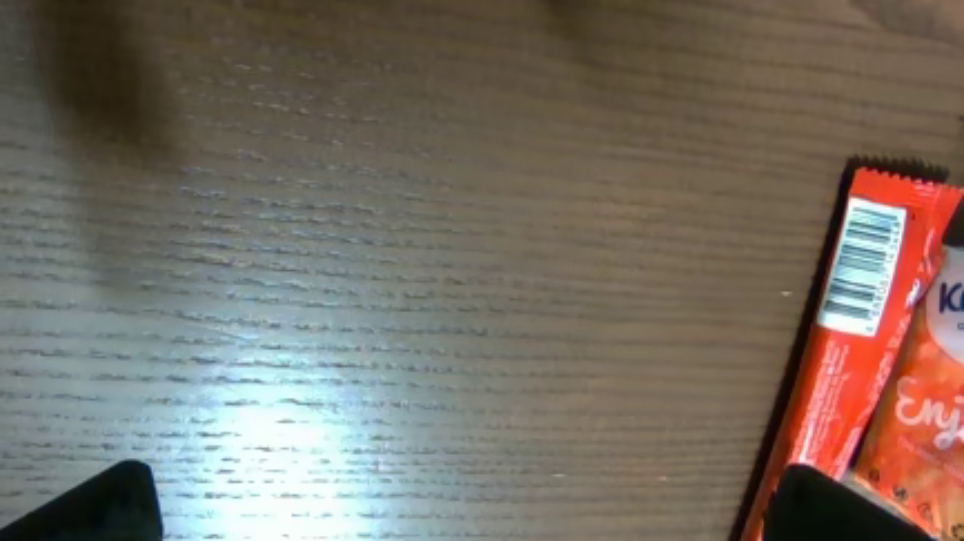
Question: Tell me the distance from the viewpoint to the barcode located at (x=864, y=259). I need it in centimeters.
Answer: Around 17.9 cm.

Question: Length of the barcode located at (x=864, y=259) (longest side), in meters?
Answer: Best guess, 0.032 m.

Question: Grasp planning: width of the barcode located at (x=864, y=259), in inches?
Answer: The barcode located at (x=864, y=259): about 0.6 in.

